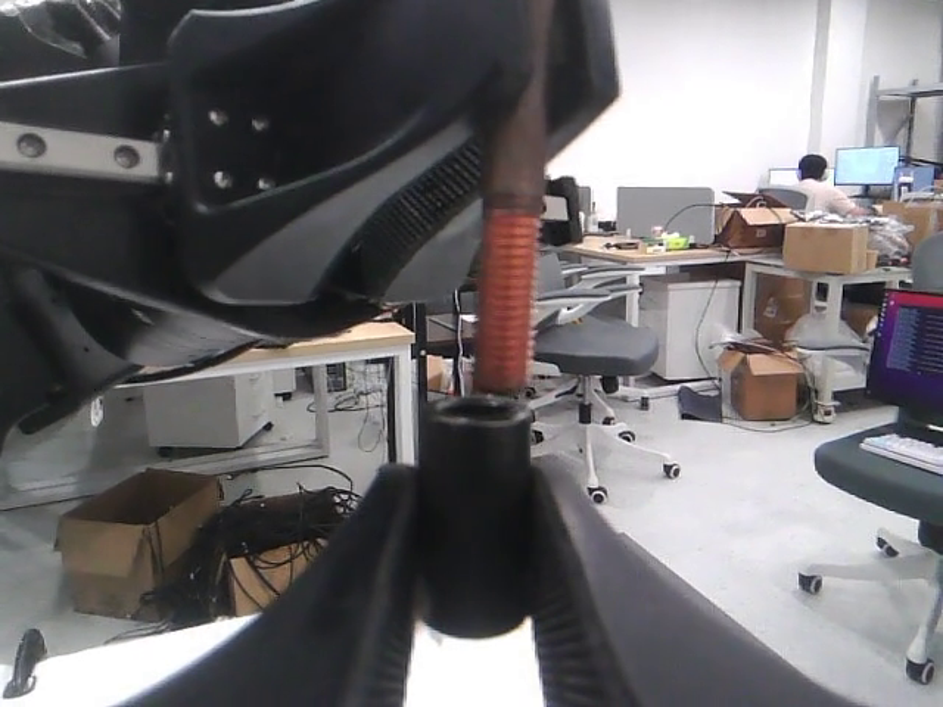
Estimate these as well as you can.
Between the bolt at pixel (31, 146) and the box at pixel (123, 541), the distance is 190.6 cm.
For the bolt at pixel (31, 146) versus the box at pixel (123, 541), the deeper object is the box.
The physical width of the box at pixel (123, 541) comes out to 31.7 cm.
